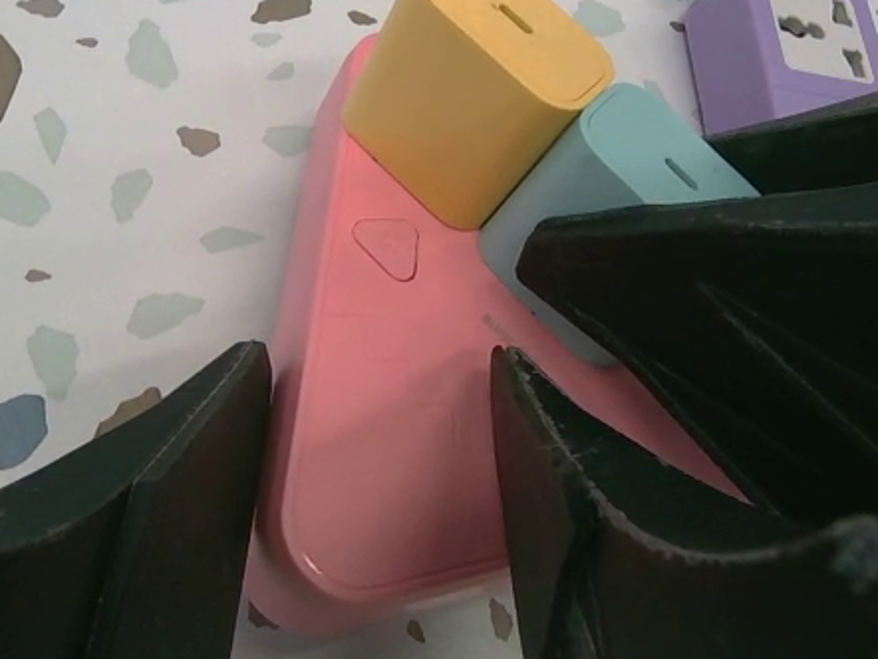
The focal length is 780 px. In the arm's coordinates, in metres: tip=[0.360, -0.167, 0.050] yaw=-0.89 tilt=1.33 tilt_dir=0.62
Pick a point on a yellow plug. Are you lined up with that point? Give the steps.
Yellow plug: at (481, 70)
Going straight down, the gripper lands at: (379, 362)
Offset right in the picture ~ 0.009 m
Offset up in the picture ~ 0.045 m
Picture right, in the arm's axes = (cos(yaw), sin(yaw)) = (cos(-0.89), sin(-0.89)) = (0.629, -0.777)
Picture up, in the arm's axes = (-sin(yaw), cos(yaw)) = (0.777, 0.629)
Move = offset right * picture right + offset up * picture up = 0.009 * (0.629, -0.777) + 0.045 * (0.777, 0.629) = (0.041, 0.021) m
Target = tip + move = (0.360, -0.167) + (0.041, 0.021) = (0.401, -0.146) m
Length of the move = sqrt(0.041**2 + 0.021**2) = 0.046 m
Lined up (within 0.02 m)? 0.046 >= 0.02, so no
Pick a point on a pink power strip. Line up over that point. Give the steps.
Pink power strip: at (380, 507)
Going straight down, the gripper lands at: (379, 362)
Offset right in the picture ~ -0.001 m
Offset up in the picture ~ -0.027 m
Picture right, in the arm's axes = (cos(yaw), sin(yaw)) = (cos(-0.89), sin(-0.89)) = (0.629, -0.777)
Picture up, in the arm's axes = (-sin(yaw), cos(yaw)) = (0.777, 0.629)
Move = offset right * picture right + offset up * picture up = -0.001 * (0.629, -0.777) + (-0.027) * (0.777, 0.629) = (-0.022, -0.016) m
Target = tip + move = (0.360, -0.167) + (-0.022, -0.016) = (0.338, -0.183) m
Length of the move = sqrt((-0.022)**2 + (-0.016)**2) = 0.027 m
Lined up before moving (within 0.02 m)? 0.027 >= 0.02, so no
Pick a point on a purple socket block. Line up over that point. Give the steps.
Purple socket block: at (781, 34)
Going straight down, the gripper lands at: (379, 362)
Offset right in the picture ~ 0.123 m
Offset up in the picture ~ 0.115 m
Picture right, in the arm's axes = (cos(yaw), sin(yaw)) = (cos(-0.89), sin(-0.89)) = (0.629, -0.777)
Picture up, in the arm's axes = (-sin(yaw), cos(yaw)) = (0.777, 0.629)
Move = offset right * picture right + offset up * picture up = 0.123 * (0.629, -0.777) + 0.115 * (0.777, 0.629) = (0.167, -0.023) m
Target = tip + move = (0.360, -0.167) + (0.167, -0.023) = (0.527, -0.190) m
Length of the move = sqrt(0.167**2 + (-0.023)**2) = 0.169 m
Lined up before moving (within 0.02 m)? 0.169 >= 0.02, so no
